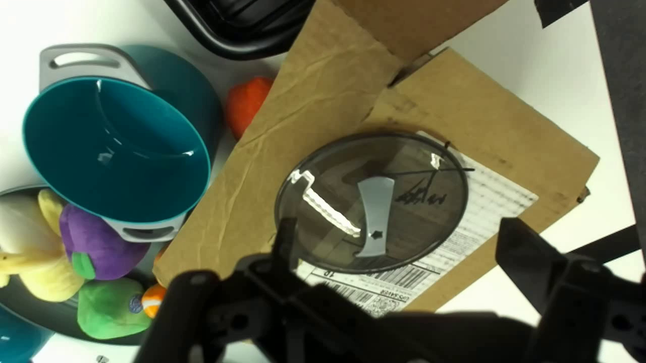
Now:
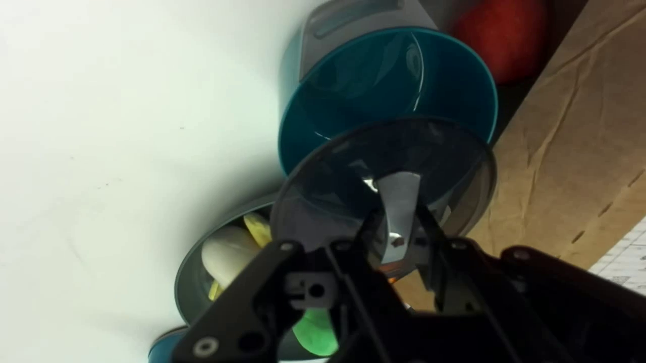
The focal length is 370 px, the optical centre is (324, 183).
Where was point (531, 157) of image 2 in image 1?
[227, 203]
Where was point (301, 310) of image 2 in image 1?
on the gripper
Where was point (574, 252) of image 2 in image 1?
hidden
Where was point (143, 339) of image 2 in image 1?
out of view
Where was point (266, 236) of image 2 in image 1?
[54, 213]
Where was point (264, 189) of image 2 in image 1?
hidden
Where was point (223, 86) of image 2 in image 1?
[37, 77]
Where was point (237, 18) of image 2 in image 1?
[52, 29]
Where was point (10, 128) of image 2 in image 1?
out of view
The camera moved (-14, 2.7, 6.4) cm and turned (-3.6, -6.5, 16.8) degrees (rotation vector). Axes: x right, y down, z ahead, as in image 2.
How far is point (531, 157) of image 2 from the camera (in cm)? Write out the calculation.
Same point in image 1: (227, 203)
Lens distortion: small
Corrected for the turn = (227, 203) rotated by (3.6, 6.5, -16.8) degrees = (277, 200)
Parallax in x = 277 - 531 = -254 px
Pixels from centre = 277 - 324 = -47 px
Depth = (focal length * move right - pixels from centre * move ahead) / parallax = (370 * (-14) - (-47) * 6.4) / (-254) = (-5180 - (-300.8)) / (-254) = -4879.2 / (-254) = 19.2 cm
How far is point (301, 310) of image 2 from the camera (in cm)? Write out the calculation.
Same point in image 1: it moves with the camera, so can't triangulate
Depth ~ 10.6 cm
